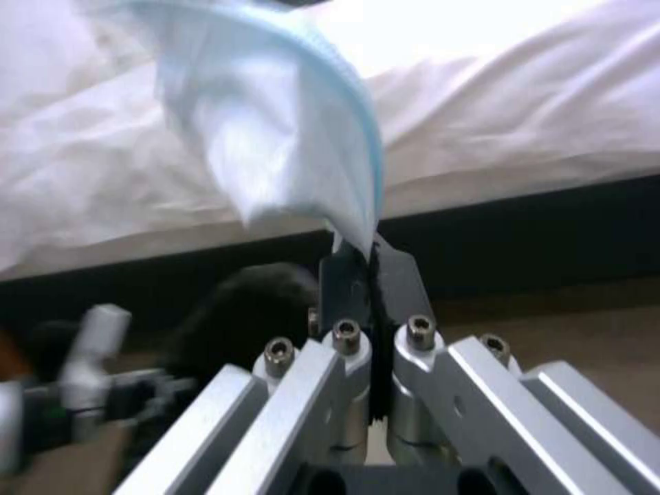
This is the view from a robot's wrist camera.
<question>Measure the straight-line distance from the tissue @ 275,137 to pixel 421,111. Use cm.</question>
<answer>41.7</answer>
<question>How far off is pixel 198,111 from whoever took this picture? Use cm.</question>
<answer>12.3</answer>
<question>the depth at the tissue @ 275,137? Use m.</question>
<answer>0.114</answer>
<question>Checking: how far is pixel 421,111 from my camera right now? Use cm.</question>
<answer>48.4</answer>
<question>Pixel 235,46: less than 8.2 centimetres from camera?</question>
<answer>Nope.</answer>
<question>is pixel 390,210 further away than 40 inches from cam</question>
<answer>Nope.</answer>
